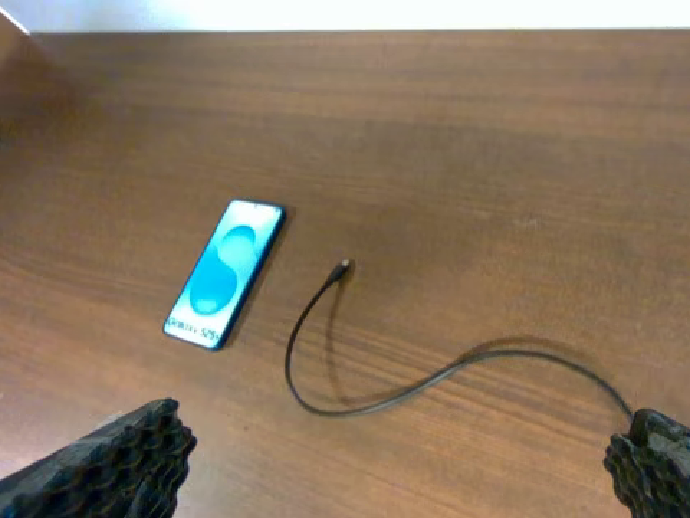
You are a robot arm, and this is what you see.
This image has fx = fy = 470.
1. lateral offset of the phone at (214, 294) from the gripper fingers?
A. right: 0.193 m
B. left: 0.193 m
B. left: 0.193 m
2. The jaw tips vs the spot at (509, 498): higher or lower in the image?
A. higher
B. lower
A. higher
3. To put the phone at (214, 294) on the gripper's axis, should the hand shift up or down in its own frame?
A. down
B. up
A. down
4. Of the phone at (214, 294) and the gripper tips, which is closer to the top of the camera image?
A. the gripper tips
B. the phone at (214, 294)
B. the phone at (214, 294)
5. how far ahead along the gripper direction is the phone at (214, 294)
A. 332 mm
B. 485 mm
A. 332 mm
